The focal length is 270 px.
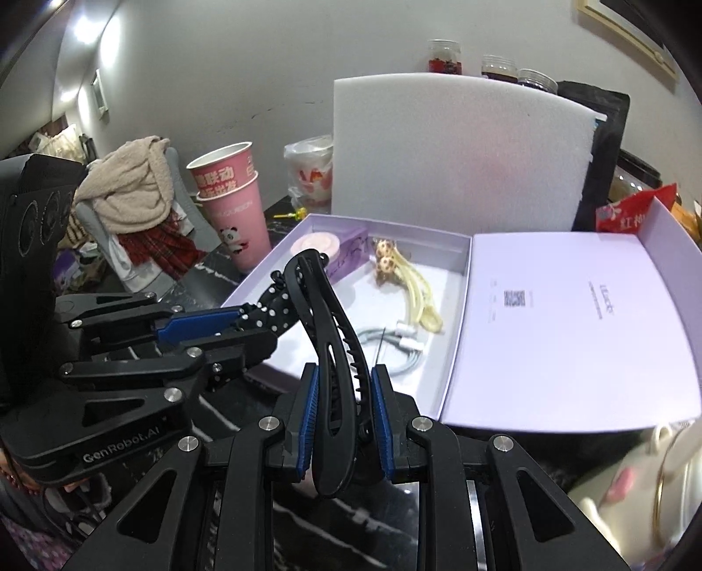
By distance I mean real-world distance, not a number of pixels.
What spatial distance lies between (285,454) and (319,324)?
0.06 metres

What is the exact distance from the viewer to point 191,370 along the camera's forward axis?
0.302 feet

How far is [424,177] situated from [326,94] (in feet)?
1.26

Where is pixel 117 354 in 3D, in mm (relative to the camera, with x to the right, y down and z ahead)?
(-340, 81, 289)

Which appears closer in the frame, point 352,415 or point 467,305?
point 352,415

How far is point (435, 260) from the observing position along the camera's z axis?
32.3cm

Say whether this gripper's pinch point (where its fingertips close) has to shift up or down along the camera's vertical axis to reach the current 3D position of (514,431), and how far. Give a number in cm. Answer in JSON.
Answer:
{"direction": "down", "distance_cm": 4.1}

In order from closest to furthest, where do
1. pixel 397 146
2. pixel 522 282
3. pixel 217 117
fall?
pixel 522 282, pixel 397 146, pixel 217 117

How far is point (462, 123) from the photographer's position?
230 millimetres

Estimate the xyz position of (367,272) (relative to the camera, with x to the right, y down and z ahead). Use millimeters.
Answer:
(26, -34, 339)

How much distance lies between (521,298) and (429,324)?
100mm

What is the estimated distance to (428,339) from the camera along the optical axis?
0.26 metres

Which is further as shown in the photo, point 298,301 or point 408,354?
point 408,354

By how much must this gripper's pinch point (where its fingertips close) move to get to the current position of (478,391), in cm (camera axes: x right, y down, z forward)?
(8.5, 2.3, 2.4)

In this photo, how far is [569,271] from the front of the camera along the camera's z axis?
0.595 ft

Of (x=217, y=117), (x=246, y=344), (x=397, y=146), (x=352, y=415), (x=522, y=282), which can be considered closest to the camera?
(x=352, y=415)

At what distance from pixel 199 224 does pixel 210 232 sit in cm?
5.5

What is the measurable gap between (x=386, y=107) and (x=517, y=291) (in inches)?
10.37

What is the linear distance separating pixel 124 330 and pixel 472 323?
0.23 meters

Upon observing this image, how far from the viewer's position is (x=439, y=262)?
322 mm

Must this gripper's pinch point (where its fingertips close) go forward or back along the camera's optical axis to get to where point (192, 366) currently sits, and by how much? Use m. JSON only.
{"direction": "back", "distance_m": 0.037}

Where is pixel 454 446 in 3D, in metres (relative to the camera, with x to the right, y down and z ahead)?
(0.030, 0.041, 0.063)

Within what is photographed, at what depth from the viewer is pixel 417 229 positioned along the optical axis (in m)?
0.31

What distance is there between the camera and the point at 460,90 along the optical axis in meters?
0.21

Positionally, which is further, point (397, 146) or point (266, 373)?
point (397, 146)

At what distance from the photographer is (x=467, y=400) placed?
15.3 centimetres

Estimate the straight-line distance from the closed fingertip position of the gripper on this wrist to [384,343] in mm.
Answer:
134
